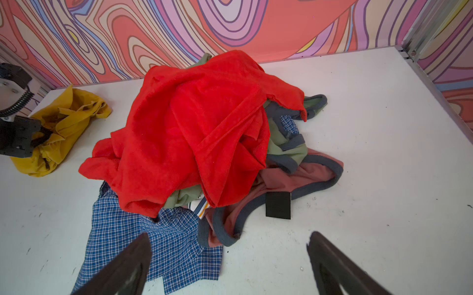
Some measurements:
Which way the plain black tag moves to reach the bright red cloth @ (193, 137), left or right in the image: left.
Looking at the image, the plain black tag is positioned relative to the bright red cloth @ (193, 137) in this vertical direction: down.
